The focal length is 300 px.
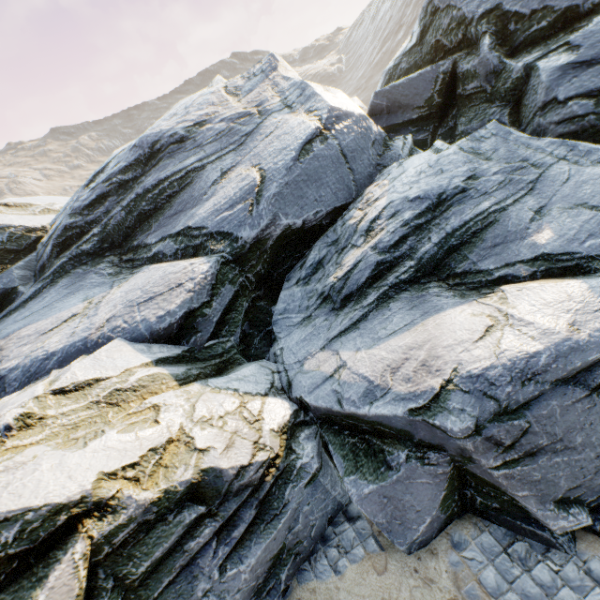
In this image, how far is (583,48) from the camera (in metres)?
6.48

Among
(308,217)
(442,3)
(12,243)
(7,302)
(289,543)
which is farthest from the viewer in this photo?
(12,243)

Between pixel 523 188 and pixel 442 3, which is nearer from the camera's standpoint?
pixel 523 188

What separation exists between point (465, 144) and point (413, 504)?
675cm

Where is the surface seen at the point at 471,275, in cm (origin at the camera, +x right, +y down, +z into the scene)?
(268, -39, 470)

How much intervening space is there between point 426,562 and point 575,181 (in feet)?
19.1

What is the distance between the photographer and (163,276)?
640cm

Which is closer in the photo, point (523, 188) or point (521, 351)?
point (521, 351)

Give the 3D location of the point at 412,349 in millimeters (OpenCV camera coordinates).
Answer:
(1547, 674, 4109)

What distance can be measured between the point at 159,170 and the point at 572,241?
1056cm

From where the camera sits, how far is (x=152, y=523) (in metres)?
3.54

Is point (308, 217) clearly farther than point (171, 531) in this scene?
Yes

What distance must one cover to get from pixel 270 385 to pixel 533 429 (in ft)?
12.1

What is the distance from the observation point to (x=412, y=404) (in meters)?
3.49

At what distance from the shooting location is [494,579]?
3.52 m

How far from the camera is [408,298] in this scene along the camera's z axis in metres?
4.99

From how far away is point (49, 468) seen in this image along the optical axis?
10.7 feet

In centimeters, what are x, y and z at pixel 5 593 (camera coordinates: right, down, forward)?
(-277, 276, 282)

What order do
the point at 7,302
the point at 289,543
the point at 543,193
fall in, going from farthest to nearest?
the point at 7,302
the point at 543,193
the point at 289,543

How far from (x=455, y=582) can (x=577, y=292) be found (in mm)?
3767

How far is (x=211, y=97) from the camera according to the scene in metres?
11.4

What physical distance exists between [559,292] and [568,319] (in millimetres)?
458

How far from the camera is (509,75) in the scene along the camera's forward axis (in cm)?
774
